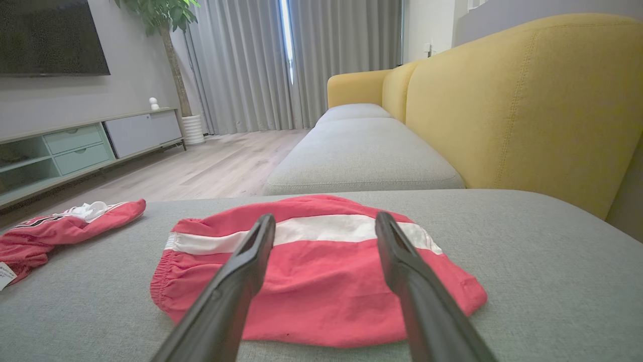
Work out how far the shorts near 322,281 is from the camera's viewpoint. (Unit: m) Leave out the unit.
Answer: 0.217
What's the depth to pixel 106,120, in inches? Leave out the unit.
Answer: 77.7
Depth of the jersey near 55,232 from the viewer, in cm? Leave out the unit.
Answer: 34.7
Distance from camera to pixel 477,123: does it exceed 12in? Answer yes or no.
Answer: Yes.
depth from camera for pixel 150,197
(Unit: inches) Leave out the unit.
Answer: 64.6
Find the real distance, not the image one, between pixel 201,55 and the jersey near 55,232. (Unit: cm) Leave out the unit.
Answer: 407.1
